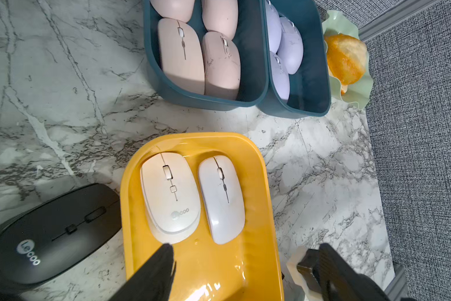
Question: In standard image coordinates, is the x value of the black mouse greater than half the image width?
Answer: no

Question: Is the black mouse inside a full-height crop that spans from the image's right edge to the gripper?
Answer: no

